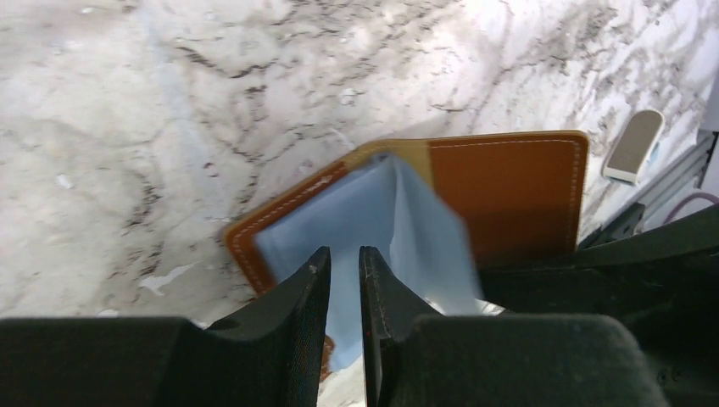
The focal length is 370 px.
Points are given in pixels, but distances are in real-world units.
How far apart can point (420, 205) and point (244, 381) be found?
0.424 feet

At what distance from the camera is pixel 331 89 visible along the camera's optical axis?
14.5cm

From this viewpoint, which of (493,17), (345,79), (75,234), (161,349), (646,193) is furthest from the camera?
(646,193)

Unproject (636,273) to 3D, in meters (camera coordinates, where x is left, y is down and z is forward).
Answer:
(-0.101, 0.024, 0.134)

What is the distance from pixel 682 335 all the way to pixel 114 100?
0.21 m

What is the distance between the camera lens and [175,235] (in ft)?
0.42

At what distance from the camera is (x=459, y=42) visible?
0.18 m

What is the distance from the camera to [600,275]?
0.14 meters

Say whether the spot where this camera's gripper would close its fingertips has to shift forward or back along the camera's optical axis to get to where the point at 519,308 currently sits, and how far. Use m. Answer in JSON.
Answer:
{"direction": "forward", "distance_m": 0.026}

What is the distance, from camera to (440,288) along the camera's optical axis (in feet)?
0.61

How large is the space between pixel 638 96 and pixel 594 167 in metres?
0.08

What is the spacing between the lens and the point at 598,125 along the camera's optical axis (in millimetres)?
299

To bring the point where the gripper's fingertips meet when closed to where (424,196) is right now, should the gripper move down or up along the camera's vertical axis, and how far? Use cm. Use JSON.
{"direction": "up", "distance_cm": 2.4}

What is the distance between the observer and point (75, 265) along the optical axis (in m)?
0.11

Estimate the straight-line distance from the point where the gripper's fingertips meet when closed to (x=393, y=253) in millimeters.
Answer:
41

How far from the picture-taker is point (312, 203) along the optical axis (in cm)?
14.9

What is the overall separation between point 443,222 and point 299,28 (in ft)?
0.33

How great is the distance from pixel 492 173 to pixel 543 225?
0.03 m

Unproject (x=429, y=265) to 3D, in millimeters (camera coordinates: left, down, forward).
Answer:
(-34, 29, 186)

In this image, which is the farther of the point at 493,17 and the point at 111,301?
the point at 493,17

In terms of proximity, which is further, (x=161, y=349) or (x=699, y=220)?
(x=699, y=220)

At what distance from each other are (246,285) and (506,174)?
0.377 ft

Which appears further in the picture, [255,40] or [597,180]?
[597,180]

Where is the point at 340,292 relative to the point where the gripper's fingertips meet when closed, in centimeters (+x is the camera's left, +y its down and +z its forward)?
(0.3, 2.0, 2.2)

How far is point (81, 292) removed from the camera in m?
0.12

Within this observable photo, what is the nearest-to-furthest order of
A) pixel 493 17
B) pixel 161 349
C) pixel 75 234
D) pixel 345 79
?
1. pixel 161 349
2. pixel 75 234
3. pixel 345 79
4. pixel 493 17

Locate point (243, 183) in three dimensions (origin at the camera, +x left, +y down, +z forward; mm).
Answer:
(44, -9, 136)
